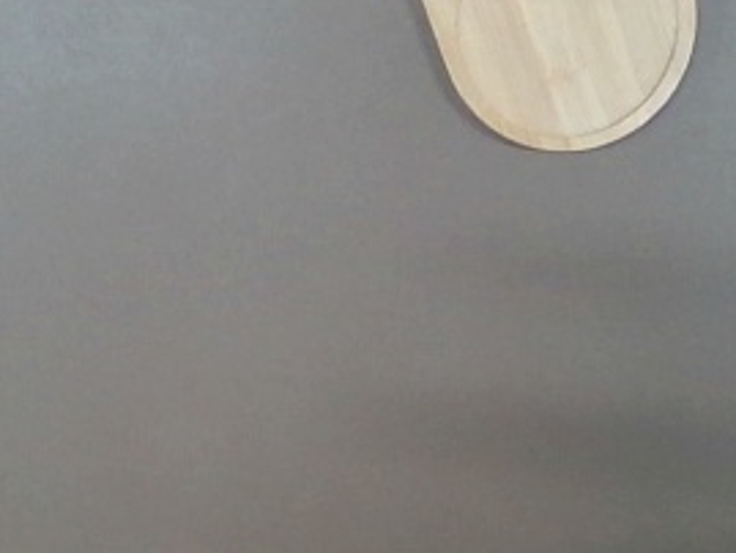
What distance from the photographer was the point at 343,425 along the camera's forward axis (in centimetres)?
62.8

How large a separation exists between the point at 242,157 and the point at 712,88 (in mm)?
265

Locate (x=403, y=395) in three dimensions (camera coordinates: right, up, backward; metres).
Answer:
(0.020, -0.071, -0.627)

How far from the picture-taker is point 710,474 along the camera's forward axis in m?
0.64

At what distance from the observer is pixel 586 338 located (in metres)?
0.63

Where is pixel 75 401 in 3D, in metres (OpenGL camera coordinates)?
(-0.175, -0.075, -0.621)

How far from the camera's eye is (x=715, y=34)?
1.980 ft

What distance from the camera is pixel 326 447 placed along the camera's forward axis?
63.0 centimetres

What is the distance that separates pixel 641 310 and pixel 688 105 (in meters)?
0.12

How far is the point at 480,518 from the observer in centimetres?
64.0

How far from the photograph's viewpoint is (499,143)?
0.61 metres

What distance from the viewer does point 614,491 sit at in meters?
0.64

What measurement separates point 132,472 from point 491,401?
0.717ft

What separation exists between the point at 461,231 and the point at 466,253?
0.01 metres

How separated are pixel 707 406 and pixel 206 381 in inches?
11.61

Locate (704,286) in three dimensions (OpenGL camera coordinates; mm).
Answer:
(192, -6, -624)

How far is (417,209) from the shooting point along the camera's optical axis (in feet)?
2.01

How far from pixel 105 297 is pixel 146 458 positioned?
0.10m
